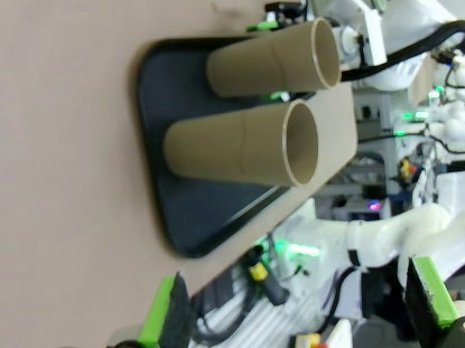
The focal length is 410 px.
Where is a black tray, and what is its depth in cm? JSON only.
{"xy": [203, 212], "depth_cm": 50.5}
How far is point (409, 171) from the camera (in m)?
2.354
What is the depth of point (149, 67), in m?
0.439
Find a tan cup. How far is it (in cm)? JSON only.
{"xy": [264, 144], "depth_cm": 37.1}
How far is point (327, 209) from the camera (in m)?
3.117
